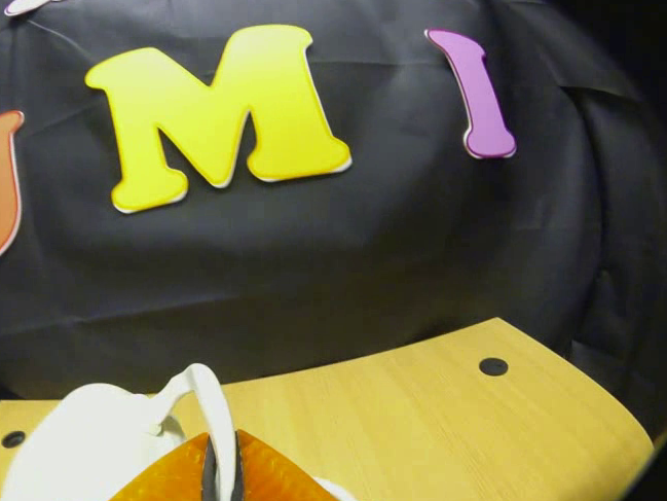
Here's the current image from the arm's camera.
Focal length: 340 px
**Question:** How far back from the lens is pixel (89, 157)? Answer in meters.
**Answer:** 0.338 meters

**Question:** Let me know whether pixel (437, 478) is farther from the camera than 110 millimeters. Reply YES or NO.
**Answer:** YES

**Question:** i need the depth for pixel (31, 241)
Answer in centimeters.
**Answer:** 31.9 centimeters

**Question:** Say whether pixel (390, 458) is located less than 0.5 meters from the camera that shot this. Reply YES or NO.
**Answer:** YES

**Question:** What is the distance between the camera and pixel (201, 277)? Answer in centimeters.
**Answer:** 40.8 centimeters

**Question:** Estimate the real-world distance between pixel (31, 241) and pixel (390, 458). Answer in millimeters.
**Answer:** 587 millimeters

